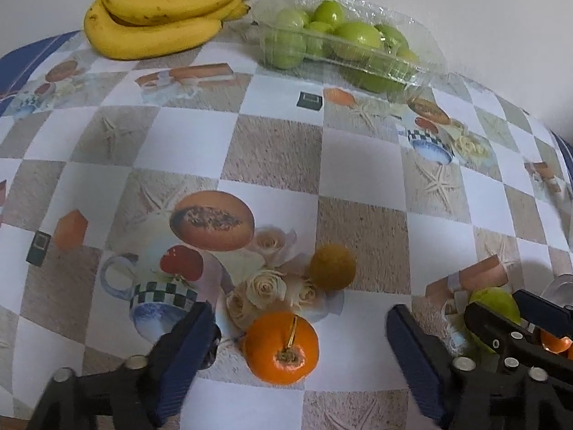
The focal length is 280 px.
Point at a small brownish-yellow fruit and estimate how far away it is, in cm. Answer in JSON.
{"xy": [331, 270], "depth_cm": 15.0}
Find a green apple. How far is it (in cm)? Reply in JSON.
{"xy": [329, 11], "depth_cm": 24.2}
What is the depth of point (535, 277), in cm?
19.9
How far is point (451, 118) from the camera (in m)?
0.261
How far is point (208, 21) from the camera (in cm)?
22.1
